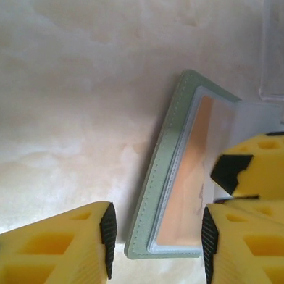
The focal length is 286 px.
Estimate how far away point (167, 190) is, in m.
0.158
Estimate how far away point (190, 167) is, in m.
0.164
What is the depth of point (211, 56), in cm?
17.4
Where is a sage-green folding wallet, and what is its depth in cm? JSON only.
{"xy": [160, 182], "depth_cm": 15.6}
